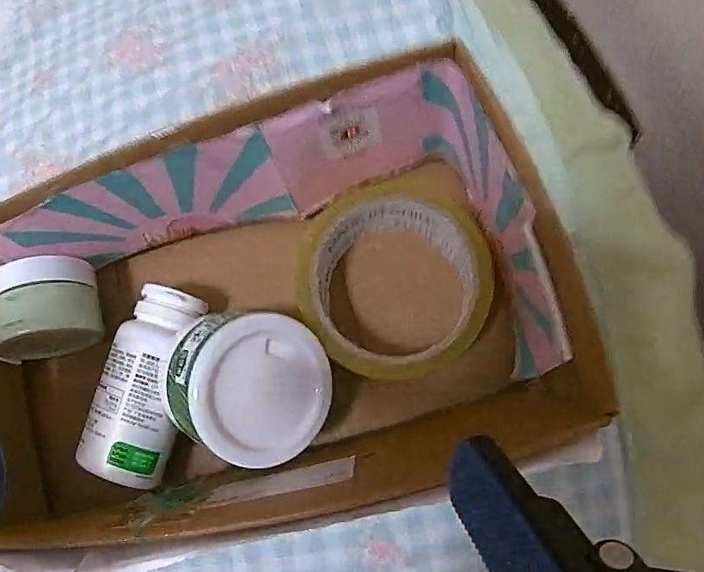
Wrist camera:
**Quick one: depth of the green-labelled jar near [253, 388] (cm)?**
about 22.0 cm

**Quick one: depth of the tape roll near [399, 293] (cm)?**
about 28.6 cm

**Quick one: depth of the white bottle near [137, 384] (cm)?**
about 24.4 cm

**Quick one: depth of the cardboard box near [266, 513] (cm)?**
about 17.8 cm

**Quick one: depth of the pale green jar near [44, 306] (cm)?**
about 24.1 cm

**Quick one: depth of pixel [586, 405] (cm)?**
about 18.4 cm

